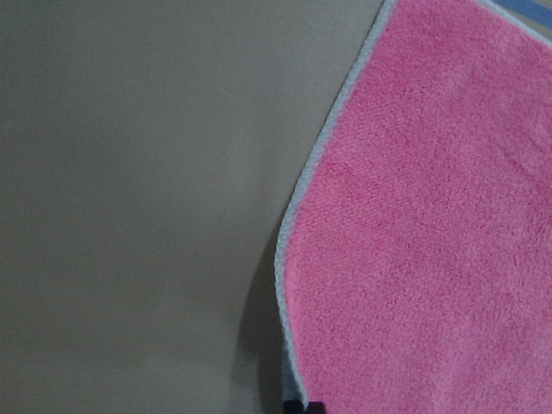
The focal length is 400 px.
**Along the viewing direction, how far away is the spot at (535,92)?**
I'd estimate 21.3 centimetres.

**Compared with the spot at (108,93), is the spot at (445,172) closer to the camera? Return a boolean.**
False

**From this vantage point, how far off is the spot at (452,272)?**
Close to 20.0 centimetres.

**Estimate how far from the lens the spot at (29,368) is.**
The spot at (29,368) sits about 15.9 centimetres away.

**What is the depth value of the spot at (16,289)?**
15.8 centimetres or so.

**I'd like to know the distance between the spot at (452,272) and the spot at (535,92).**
~10.8 centimetres

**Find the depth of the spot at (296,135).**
I'd estimate 18.4 centimetres.

